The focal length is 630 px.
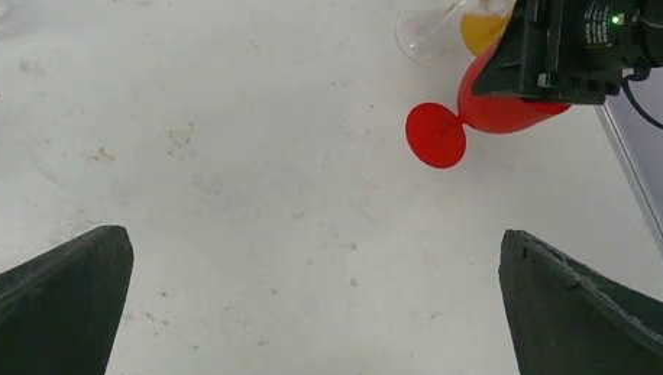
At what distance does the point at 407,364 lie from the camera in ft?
1.930

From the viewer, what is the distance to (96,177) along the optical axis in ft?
1.718

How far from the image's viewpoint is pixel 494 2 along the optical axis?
0.585 metres

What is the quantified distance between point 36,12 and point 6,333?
0.522m

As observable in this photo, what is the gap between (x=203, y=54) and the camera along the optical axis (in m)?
0.593

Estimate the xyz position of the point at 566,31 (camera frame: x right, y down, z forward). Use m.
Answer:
(0.165, -0.109, 0.433)

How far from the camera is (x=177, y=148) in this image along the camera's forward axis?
558 mm

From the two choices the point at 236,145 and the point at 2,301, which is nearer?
the point at 2,301

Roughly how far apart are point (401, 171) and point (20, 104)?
1.171 feet

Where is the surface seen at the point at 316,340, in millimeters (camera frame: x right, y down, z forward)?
(-13, 135, 560)

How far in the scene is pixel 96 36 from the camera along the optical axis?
21.90 inches

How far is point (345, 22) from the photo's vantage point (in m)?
0.669

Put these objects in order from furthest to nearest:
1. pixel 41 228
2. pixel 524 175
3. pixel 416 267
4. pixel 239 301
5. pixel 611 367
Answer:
pixel 524 175 > pixel 416 267 > pixel 239 301 > pixel 41 228 > pixel 611 367

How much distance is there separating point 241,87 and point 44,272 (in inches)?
19.83

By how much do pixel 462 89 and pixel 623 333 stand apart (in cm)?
50.8

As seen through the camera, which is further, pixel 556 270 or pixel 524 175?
pixel 524 175

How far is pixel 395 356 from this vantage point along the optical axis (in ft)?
1.922

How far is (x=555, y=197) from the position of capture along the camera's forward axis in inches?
28.21

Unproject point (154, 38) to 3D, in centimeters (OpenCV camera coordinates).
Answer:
(-16.4, -13.9, 57.7)

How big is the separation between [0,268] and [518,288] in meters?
0.452

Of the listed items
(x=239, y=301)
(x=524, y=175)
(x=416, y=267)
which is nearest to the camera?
(x=239, y=301)

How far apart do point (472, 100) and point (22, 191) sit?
386 mm

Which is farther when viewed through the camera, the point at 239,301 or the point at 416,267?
the point at 416,267
